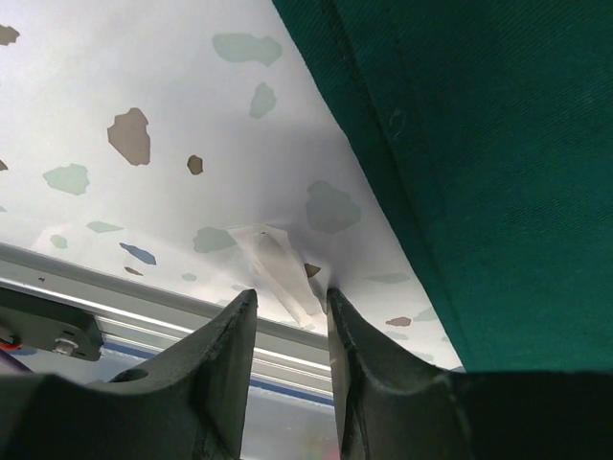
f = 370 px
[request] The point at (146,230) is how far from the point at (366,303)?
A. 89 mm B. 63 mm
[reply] A
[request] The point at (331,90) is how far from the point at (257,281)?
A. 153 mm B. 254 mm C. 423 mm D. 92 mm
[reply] D
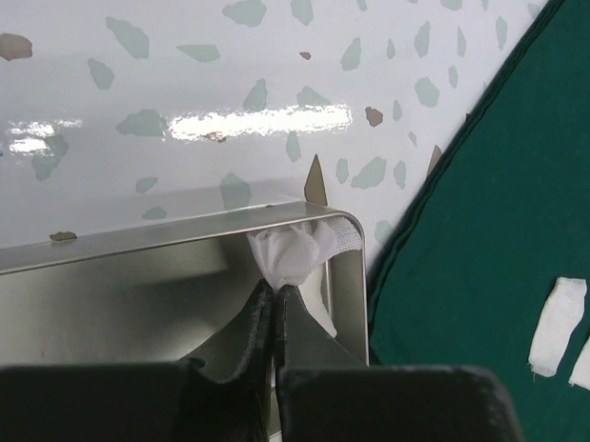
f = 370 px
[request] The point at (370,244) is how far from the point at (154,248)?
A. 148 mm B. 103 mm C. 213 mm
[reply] B
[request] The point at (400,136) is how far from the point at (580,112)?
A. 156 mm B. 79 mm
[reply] A
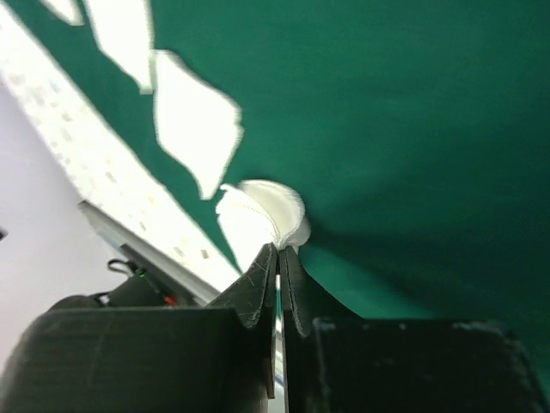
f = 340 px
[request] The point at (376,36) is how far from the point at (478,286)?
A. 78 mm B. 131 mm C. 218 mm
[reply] A
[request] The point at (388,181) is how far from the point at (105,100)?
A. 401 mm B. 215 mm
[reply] B
